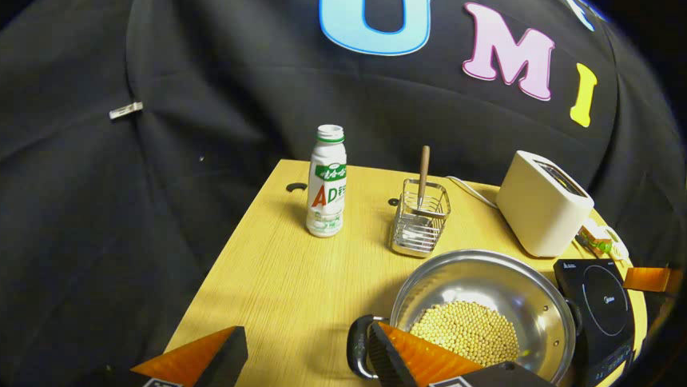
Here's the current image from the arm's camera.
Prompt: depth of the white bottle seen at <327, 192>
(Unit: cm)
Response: 37.2

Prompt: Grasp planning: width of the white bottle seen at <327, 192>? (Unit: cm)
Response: 5.5

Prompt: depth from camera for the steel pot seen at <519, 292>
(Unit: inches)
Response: 10.9

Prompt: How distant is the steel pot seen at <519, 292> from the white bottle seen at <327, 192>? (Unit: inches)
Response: 13.8

